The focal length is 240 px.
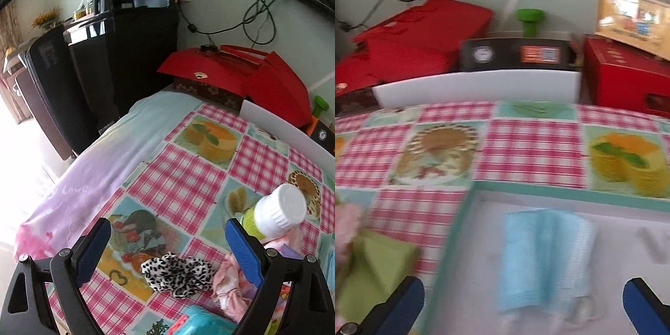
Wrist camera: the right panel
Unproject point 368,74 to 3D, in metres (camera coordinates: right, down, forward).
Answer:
(-0.288, -0.213, 0.434)

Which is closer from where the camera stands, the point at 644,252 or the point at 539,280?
the point at 539,280

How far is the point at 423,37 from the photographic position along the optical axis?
1.289 ft

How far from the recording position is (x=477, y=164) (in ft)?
0.911

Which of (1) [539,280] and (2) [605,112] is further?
(2) [605,112]

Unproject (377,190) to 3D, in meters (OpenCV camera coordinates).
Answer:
(-0.158, 0.023, 0.274)

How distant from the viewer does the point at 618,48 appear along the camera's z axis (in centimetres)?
44.7

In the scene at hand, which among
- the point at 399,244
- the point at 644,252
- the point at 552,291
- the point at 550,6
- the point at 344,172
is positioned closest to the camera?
the point at 552,291

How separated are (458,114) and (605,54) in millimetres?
314

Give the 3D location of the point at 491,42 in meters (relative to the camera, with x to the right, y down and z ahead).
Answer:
(-0.021, -0.210, 0.362)

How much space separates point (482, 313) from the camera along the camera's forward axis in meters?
0.160

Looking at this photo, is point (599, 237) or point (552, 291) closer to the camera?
point (552, 291)

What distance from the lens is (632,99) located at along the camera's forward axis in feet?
1.268

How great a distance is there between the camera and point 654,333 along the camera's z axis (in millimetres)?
57

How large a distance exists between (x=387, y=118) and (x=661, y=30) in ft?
1.832

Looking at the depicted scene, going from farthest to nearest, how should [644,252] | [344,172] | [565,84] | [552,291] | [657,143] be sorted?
[565,84] > [344,172] > [657,143] > [644,252] > [552,291]

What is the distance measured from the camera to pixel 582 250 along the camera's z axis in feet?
0.553

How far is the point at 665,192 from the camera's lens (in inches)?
8.73

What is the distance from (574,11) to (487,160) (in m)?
0.517

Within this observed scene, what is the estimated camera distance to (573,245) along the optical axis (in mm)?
172

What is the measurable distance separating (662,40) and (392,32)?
0.546 metres

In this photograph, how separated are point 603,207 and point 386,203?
0.775 ft

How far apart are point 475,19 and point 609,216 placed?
0.500m
